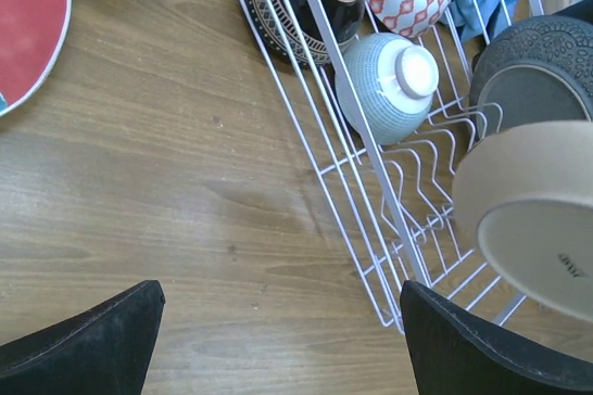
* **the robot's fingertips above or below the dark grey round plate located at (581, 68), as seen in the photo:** below
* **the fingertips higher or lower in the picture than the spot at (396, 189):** lower
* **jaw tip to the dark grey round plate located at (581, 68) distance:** 14.6 inches
